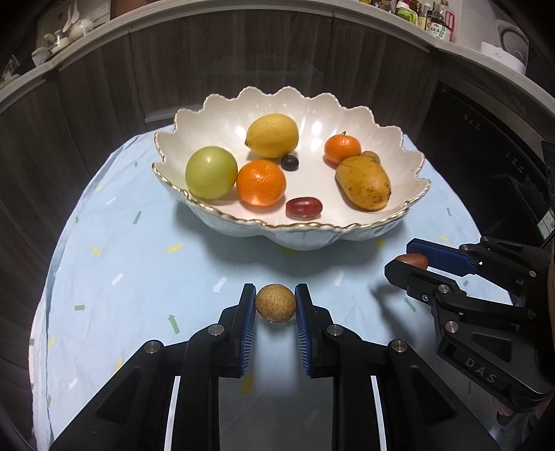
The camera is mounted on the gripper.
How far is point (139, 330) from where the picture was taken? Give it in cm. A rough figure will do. About 13 centimeters from the camera.
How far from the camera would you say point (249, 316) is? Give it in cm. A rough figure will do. Looks like 9 centimeters.
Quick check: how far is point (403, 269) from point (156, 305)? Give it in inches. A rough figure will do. About 7 inches apart.
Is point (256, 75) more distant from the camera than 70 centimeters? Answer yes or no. No.
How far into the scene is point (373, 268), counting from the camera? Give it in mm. 173 millimeters, roughly.
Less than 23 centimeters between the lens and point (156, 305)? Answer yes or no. Yes.
